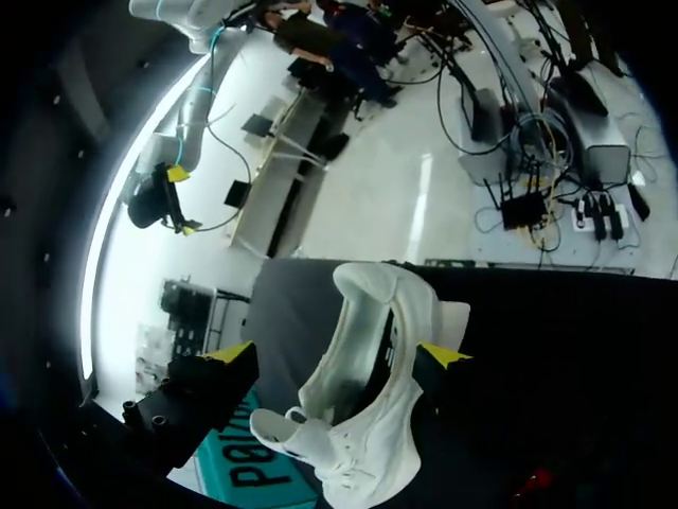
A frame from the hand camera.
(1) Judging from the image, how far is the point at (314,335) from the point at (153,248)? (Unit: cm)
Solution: About 288.7cm, straight-line.
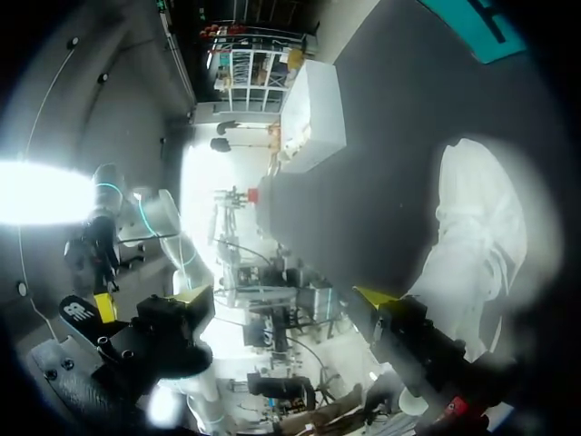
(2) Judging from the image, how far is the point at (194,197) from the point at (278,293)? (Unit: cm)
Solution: About 342.8cm, straight-line.
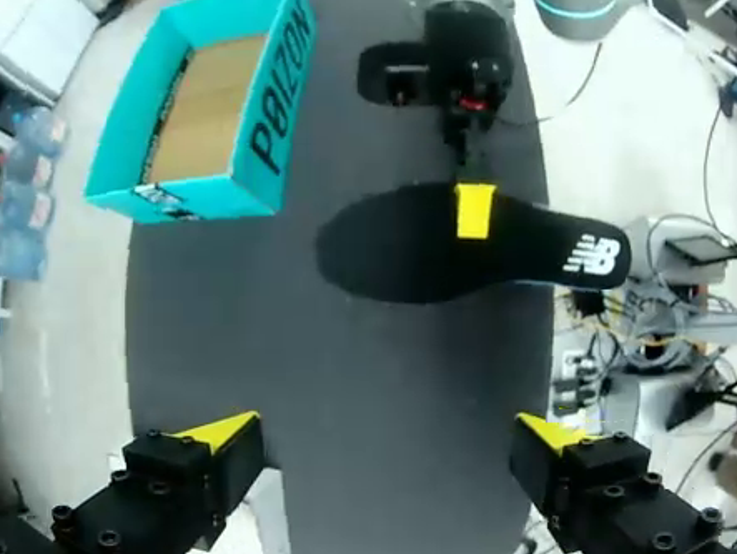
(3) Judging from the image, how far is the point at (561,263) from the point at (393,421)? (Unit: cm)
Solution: About 32.7cm, straight-line.
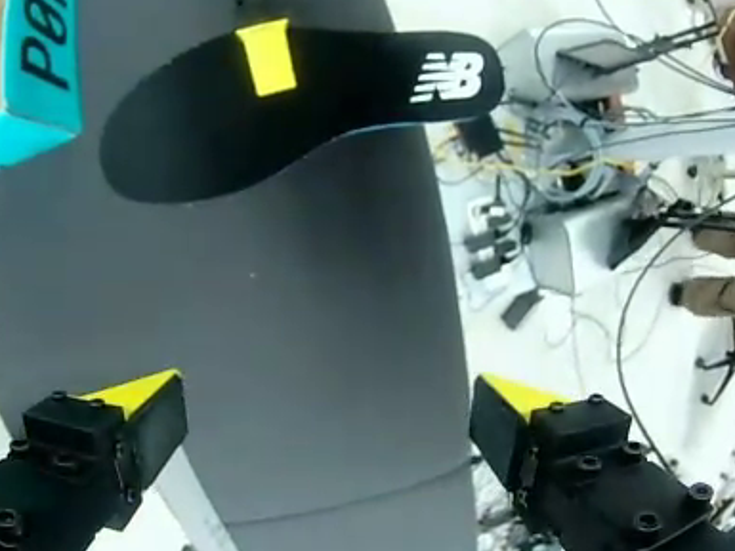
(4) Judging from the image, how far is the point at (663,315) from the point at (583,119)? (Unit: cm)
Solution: About 123.5cm, straight-line.
